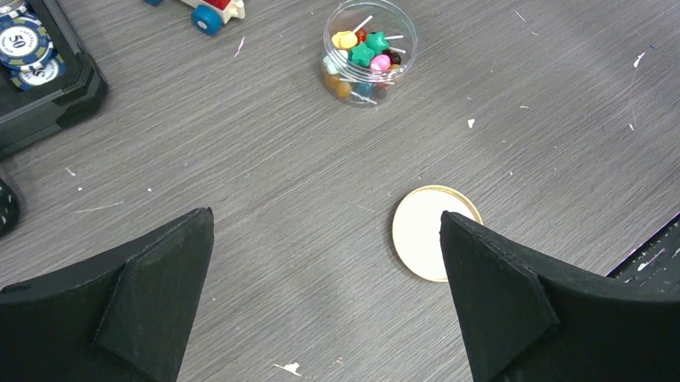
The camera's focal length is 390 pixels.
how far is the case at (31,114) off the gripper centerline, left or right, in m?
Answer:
Roughly 0.223 m to the left.
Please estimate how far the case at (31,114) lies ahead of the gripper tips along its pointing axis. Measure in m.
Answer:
About 0.133 m, forward only.
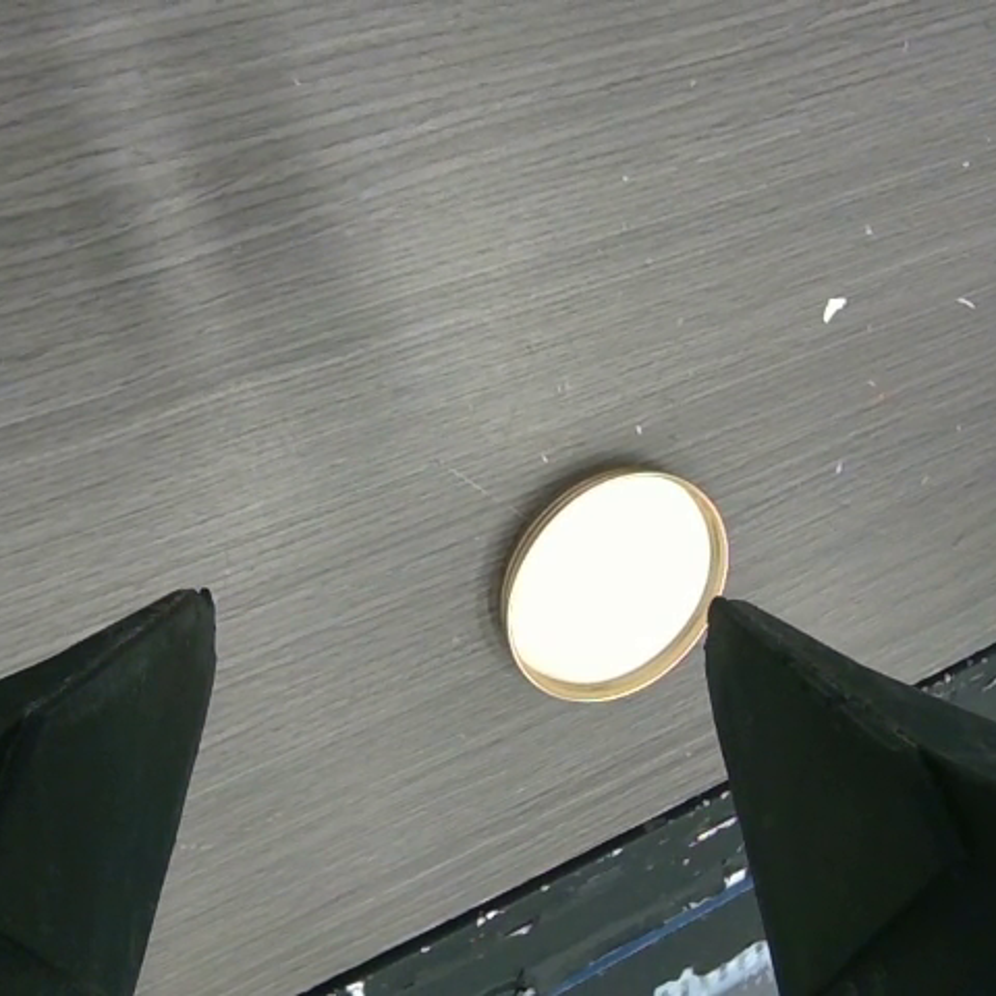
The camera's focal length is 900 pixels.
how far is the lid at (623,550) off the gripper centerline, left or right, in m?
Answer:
Roughly 0.053 m to the right.
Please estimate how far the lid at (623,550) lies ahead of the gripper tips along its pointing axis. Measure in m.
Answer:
About 0.101 m, forward only.
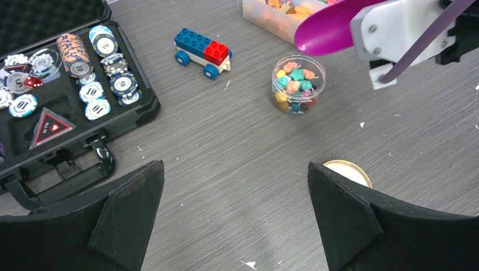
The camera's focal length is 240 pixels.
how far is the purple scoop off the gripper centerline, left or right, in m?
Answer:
Roughly 0.114 m to the right.
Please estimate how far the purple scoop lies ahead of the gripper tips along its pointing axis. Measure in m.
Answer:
About 0.225 m, forward only.
